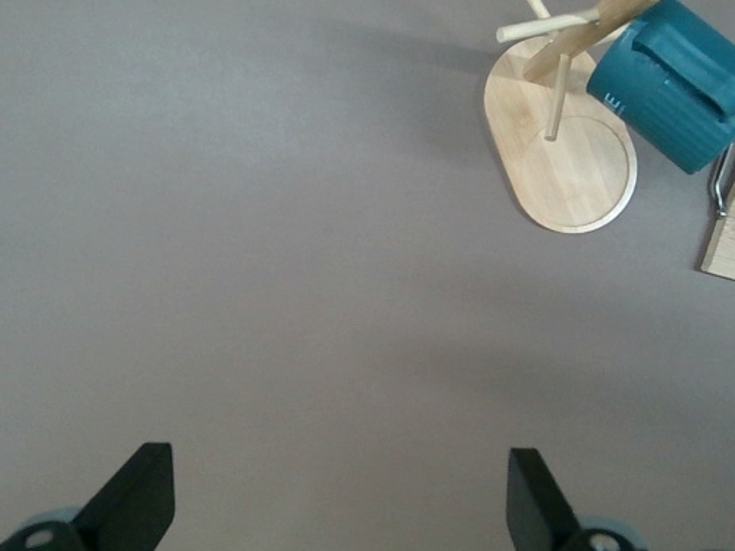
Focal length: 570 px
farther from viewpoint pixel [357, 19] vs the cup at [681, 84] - pixel [357, 19]
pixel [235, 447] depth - 0.69 meters
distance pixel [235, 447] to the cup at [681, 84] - 0.60 meters
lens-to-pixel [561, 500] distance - 0.12 meters
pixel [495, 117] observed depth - 0.61 meters
